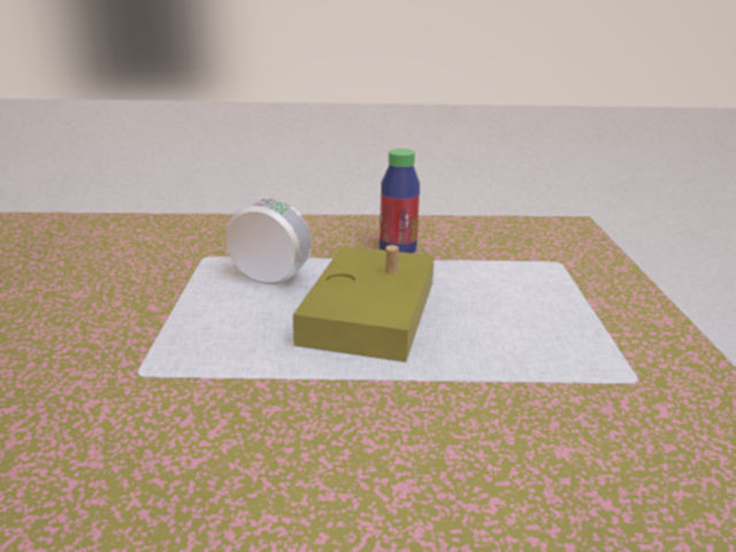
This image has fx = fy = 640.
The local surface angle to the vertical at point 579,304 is 90 degrees.
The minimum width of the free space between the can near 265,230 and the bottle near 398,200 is 0.106m.
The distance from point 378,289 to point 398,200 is 0.156m.
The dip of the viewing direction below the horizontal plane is 26 degrees.
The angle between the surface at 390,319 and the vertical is 90 degrees.
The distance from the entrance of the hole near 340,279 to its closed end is 0.003m.
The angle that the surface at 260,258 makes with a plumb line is 0 degrees.
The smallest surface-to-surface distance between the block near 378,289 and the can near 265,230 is 0.026m.
